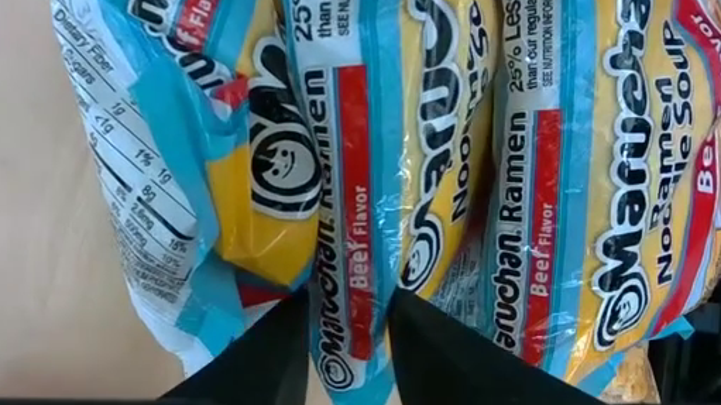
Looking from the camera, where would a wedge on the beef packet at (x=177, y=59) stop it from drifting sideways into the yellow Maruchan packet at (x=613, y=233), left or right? right
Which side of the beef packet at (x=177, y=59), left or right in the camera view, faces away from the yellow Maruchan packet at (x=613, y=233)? left
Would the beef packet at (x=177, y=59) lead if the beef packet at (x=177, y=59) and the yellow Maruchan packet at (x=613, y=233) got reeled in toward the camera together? yes
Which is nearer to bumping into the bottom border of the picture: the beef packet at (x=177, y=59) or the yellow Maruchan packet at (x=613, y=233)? the yellow Maruchan packet
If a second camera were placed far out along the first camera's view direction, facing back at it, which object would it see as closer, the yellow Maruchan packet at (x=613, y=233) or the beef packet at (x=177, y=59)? the yellow Maruchan packet
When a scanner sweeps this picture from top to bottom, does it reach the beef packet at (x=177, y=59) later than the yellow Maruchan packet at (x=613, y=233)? no
